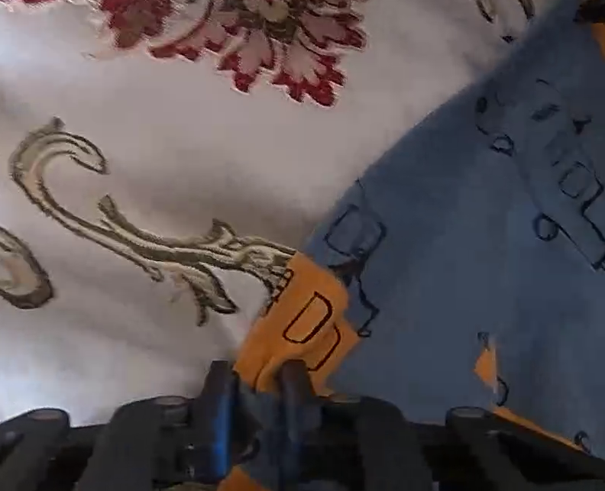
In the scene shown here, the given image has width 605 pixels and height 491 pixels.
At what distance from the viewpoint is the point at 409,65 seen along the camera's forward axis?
20.6 centimetres

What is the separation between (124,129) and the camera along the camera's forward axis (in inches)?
6.56

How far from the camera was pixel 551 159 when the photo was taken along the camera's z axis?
21.1cm

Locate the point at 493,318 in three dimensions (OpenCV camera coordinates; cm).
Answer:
(6.5, 2.5, 18.4)

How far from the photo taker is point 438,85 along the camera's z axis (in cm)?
21.0

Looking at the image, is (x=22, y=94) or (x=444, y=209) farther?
(x=444, y=209)

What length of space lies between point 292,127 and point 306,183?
0.068 feet

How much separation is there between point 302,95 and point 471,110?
0.067 m

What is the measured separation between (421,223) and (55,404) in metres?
0.129

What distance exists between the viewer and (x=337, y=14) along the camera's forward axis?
0.194 meters

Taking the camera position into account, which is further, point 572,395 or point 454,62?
point 454,62

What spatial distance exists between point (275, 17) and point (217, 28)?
2.1 cm

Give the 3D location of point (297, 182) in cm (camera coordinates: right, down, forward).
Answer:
(-0.2, -2.1, 18.6)

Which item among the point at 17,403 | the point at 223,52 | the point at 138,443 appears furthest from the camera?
the point at 223,52

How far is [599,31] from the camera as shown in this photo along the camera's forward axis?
0.728 feet

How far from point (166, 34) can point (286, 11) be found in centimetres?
4.4

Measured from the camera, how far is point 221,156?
6.98 inches

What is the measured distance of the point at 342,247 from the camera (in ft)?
0.586

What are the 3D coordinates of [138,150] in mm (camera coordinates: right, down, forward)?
(-50, -29, 166)

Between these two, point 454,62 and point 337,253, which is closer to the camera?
point 337,253

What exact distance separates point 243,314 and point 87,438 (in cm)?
8.2

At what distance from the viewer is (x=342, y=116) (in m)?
0.200

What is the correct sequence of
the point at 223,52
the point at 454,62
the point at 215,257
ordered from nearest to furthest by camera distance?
the point at 215,257 < the point at 223,52 < the point at 454,62
